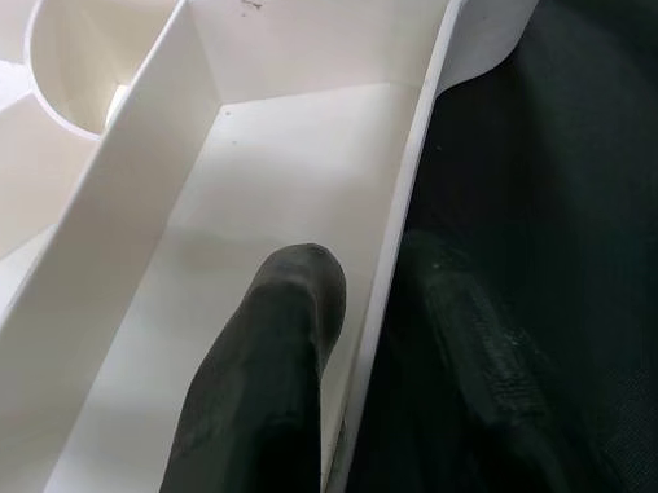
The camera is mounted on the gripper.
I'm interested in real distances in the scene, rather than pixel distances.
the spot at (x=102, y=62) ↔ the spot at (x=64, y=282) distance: 3.0 inches.
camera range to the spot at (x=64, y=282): 4.2 inches.
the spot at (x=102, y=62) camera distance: 5.8 inches.
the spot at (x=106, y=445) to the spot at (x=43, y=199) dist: 2.6 inches.
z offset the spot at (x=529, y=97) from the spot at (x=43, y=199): 1.1 inches.
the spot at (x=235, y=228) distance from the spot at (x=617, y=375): 4.0 inches.
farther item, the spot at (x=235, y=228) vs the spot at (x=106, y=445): The spot at (x=235, y=228).
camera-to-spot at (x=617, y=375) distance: 4.9 inches.
